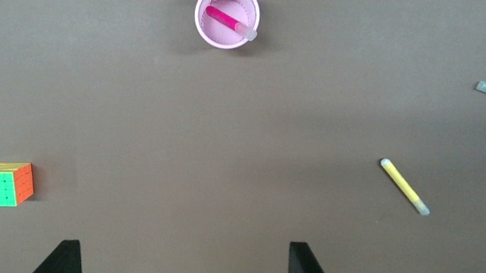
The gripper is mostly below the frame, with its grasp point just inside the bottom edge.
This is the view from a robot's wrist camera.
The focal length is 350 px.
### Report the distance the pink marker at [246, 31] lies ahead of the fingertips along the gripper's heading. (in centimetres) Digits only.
33

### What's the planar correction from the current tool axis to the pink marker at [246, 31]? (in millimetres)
right 63, up 169

